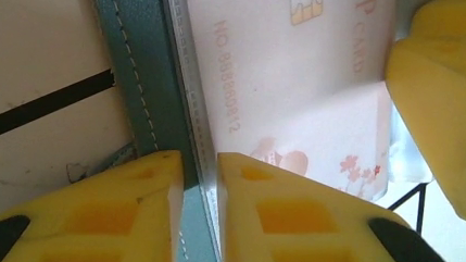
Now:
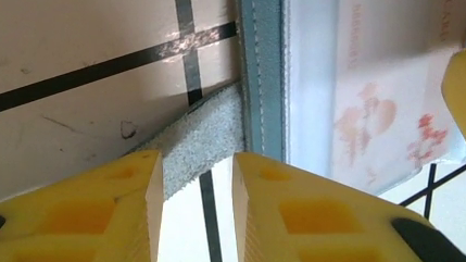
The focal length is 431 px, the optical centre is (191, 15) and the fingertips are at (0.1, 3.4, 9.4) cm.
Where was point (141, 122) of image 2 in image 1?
[91, 162]
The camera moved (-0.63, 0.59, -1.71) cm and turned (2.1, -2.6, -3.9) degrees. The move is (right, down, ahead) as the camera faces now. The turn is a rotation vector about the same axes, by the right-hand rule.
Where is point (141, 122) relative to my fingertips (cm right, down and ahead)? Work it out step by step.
In image 1: (91, 162)
Lens distortion: small
Without the rotation = (91, 162) rotated by (-2.1, 2.6, 3.9) degrees = (100, 172)
Shift in y = 172 - 122 = 50 px
Pixels from centre = 172 - 15 = 157 px
Depth = (focal length * move down - pixels from centre * move ahead) / shift = (431 * 0.59 - 157 * (-1.71)) / 50 = (254.29 - (-268.47)) / 50 = 522.76 / 50 = 10.5 cm
Right of the camera = (x - centre x) * depth / focal length = (141 - 191) * 10.5 / 431 = -1.2 cm
Down from the camera = (y - centre y) * depth / focal length = (122 - 15) * 10.5 / 431 = 2.6 cm
Offset = (right, down, depth) - fingertips = (-1.2, 2.6, 10.5) - (0.1, 3.4, 9.4) = (-1.3, -0.8, 1.1) cm
If I closed now, would that point be between the fingertips? maybe
